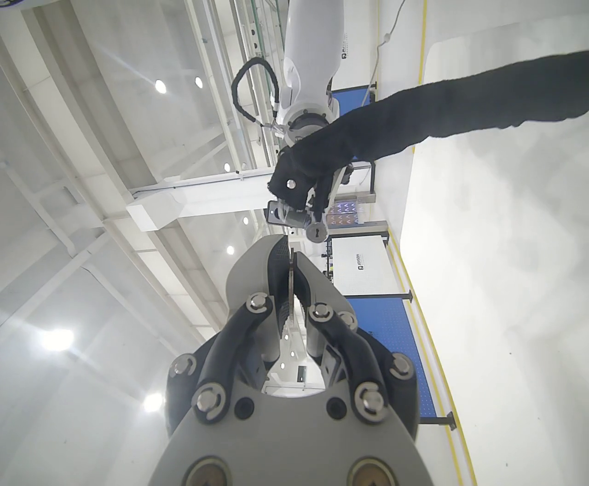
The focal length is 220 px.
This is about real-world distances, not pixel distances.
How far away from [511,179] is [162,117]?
5265 millimetres

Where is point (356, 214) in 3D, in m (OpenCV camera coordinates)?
(1.322, -0.782, 4.421)

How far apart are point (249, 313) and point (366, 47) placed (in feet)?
15.648

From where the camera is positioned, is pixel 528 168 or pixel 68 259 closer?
pixel 528 168

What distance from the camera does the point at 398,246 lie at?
329.1cm

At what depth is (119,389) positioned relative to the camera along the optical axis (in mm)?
3384

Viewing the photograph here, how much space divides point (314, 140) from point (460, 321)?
1.462 ft

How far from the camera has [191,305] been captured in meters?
4.957

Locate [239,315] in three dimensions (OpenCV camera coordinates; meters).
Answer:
(-0.020, 0.024, 0.087)

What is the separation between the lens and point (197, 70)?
4.262 meters

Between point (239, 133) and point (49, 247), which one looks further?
point (239, 133)

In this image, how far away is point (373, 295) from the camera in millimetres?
3052

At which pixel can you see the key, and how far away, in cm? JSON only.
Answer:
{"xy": [291, 280], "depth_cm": 11.7}

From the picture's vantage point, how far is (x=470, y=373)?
372 millimetres

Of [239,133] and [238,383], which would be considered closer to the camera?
[238,383]

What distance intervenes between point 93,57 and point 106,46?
10.41 inches

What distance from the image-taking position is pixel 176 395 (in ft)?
0.216

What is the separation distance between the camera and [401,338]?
8.539 ft
